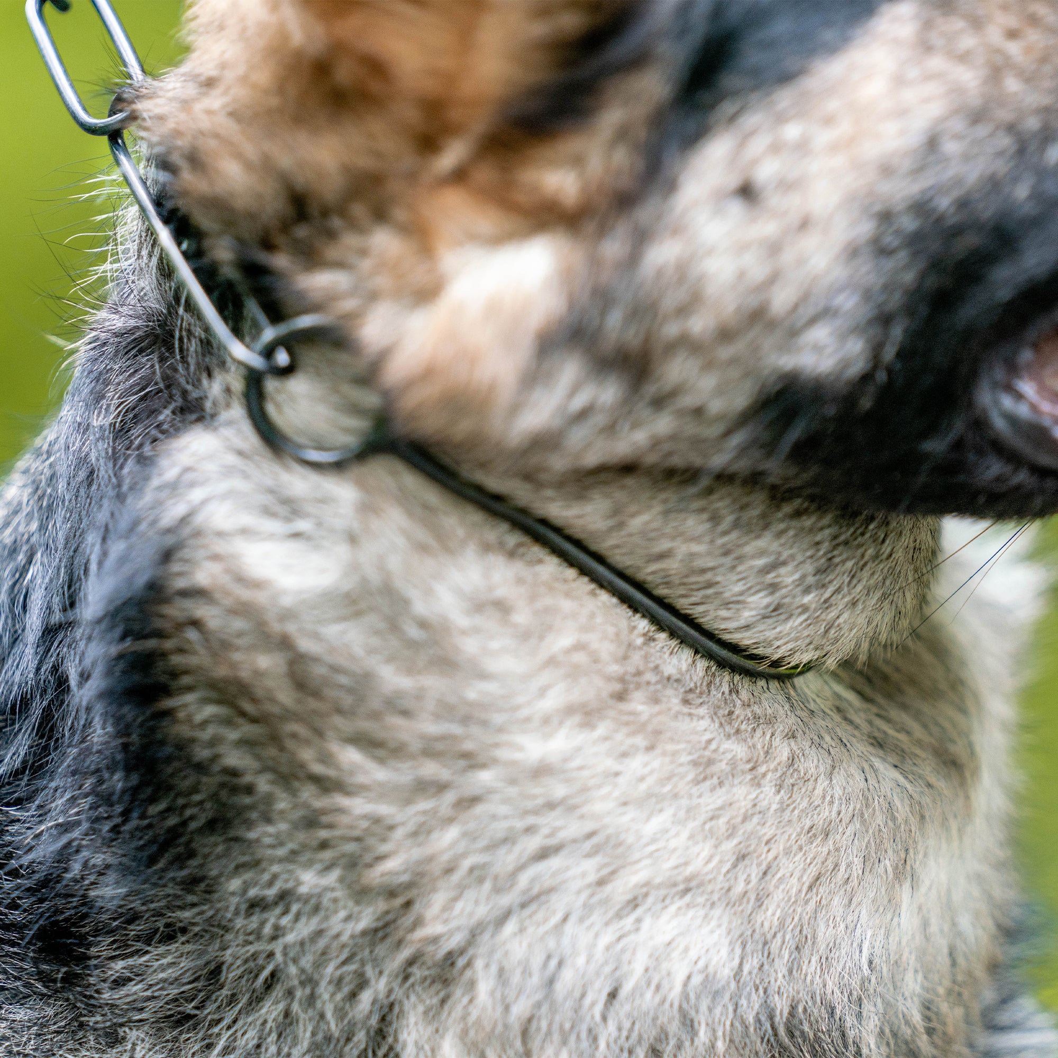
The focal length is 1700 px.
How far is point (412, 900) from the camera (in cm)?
40.2
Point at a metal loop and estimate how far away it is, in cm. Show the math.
Location: (304, 452)
Opposite edges: (246, 410), (385, 450)
Apparent size = √((385 - 246)² + (450 - 410)²) = 145 px
Real size ≈ 3.3 cm
Distance from the camera = focal length · real size / apparent size = 1700 · 3.3 / 145 = 38.7 cm
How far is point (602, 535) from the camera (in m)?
0.404
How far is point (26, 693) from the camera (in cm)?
45.4
